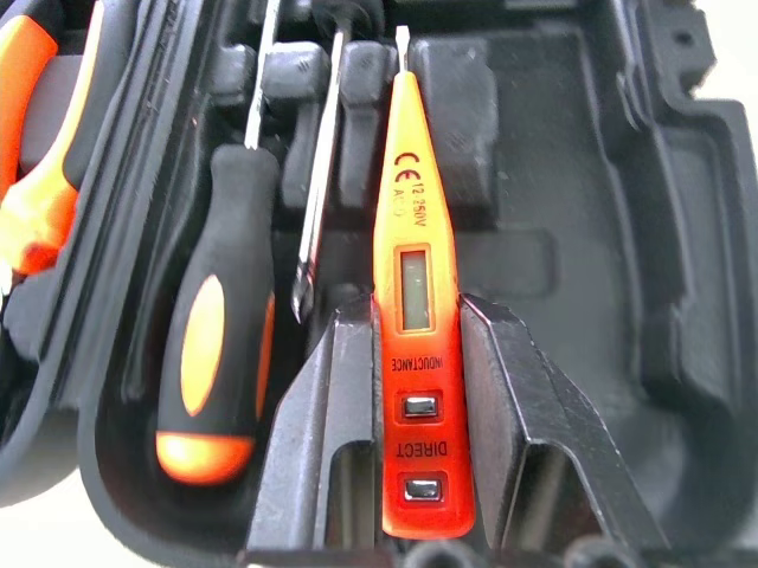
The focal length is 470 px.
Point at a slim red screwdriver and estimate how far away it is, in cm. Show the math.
Position in the image: (415, 356)
Opposite edges: (374, 299), (459, 296)
Apparent size = sqrt((459 - 374)^2 + (299 - 296)^2) = 85 px
True size: about 1.7 cm
Distance from the camera = focal length * true size / apparent size = 470 * 1.7 / 85 = 9.4 cm
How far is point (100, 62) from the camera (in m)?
0.14
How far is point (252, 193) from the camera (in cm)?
12.4
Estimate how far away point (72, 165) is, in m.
0.13
